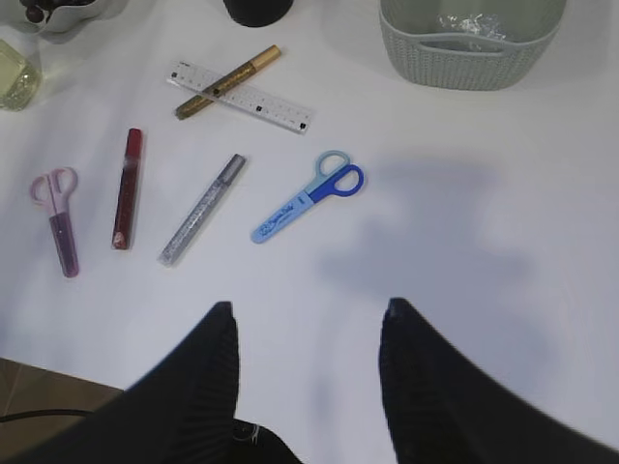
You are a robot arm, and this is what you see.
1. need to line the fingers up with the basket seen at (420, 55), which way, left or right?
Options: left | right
right
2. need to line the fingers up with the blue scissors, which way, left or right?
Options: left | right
right
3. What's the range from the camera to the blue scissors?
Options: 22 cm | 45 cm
45 cm
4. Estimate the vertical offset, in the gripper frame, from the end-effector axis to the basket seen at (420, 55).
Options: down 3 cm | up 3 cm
up 3 cm
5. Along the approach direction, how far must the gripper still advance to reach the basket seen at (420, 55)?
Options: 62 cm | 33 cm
33 cm
